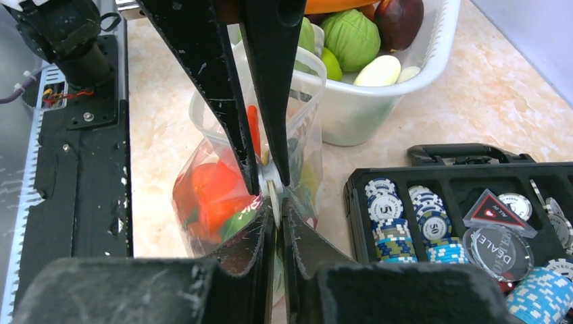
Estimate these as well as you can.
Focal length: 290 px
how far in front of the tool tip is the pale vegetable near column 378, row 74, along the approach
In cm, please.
Around 29.5cm forward.
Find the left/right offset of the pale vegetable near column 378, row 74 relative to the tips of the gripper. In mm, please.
Probably 140mm to the right.
